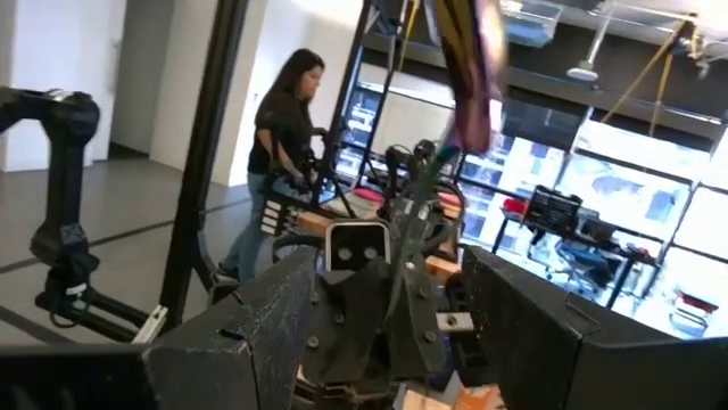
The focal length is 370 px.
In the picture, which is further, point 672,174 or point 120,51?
point 672,174

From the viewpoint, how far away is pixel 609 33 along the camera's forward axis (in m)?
4.124

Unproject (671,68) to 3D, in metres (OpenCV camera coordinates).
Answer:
(3.370, -1.521, 4.066)

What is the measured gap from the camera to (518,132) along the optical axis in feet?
14.179

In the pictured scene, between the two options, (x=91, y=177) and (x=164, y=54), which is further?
(x=164, y=54)

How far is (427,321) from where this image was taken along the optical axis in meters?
0.186

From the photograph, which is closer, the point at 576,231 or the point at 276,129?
the point at 276,129

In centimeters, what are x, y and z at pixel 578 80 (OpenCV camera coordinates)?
(241.1, -143.8, 420.4)

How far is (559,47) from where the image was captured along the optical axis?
421.4 centimetres

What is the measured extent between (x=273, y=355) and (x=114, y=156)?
5502mm

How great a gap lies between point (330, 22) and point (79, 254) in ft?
14.006

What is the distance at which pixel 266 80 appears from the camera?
13.623ft

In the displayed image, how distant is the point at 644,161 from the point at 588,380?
16.939 ft

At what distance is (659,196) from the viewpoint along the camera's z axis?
13.597ft

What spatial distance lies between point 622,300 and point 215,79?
16.425ft

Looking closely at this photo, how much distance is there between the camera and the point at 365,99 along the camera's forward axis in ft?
10.871

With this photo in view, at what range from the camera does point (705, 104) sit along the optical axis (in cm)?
404.7
